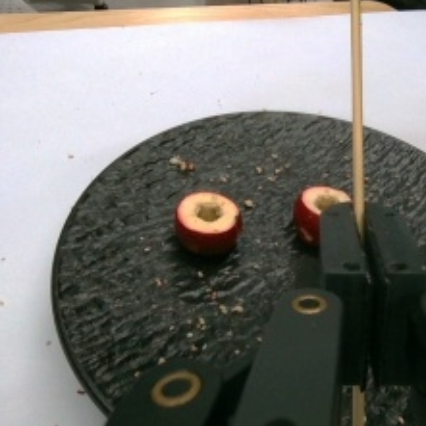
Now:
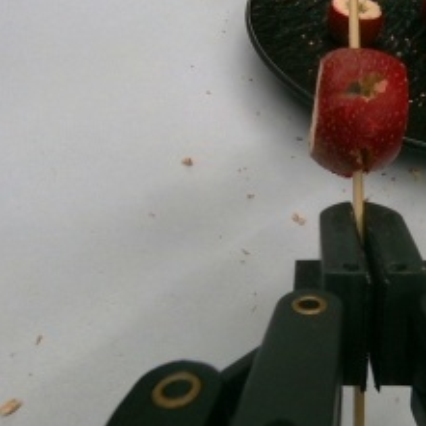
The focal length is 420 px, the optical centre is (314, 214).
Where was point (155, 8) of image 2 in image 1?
[8, 168]
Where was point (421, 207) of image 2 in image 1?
out of view
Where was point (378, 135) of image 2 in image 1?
moved
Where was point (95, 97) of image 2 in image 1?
out of view
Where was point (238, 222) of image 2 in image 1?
out of view
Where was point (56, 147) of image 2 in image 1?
out of view
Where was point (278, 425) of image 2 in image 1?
on the gripper
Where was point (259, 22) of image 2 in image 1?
[83, 222]
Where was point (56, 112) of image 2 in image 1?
out of view
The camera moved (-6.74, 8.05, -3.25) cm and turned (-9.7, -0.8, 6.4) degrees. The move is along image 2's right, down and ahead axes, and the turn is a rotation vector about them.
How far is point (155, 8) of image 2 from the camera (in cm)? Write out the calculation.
Match in image 1: (8, 168)
Lens distortion: too large to triangulate
Depth ≈ 24.9 cm
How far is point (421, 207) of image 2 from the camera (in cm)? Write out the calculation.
Match in image 1: out of view, so can't triangulate
Depth ≈ 17.2 cm
